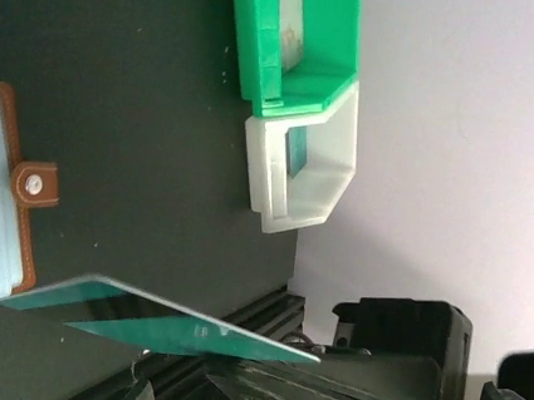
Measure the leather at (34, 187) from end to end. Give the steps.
Actual size ≈ 2.2 cm
Edge pixels: (34, 162), (34, 207)
Size in pixels = 207 − 162 = 45 px
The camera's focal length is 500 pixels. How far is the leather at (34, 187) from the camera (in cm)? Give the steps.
Distance from the camera = focal length × actual size / size in pixels = 500 × 2.2 / 45 = 24.4 cm
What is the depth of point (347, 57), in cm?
56.6
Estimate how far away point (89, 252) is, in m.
0.306
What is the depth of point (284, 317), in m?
0.695
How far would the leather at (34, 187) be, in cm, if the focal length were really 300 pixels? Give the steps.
Distance from the camera = focal length × actual size / size in pixels = 300 × 2.2 / 45 = 14.7 cm
